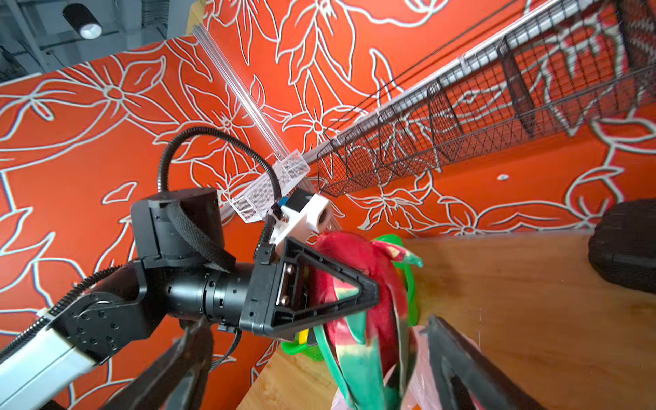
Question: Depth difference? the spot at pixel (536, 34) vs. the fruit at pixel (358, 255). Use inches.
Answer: 6.1

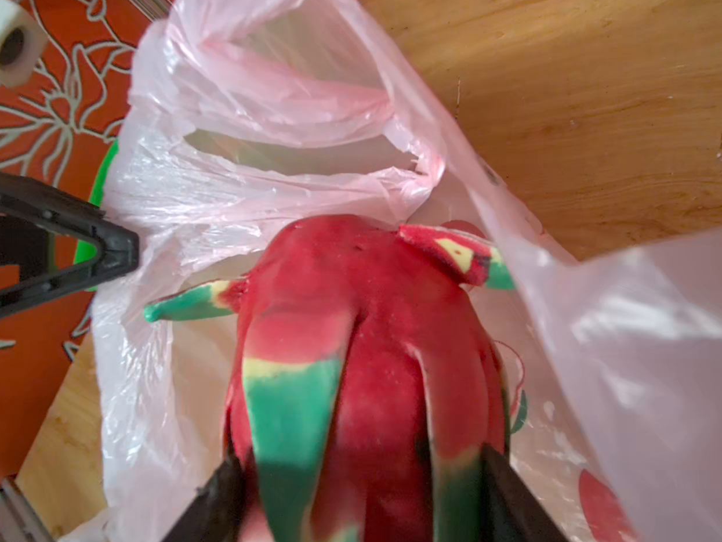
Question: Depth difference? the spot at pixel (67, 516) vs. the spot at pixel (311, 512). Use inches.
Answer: 15.0

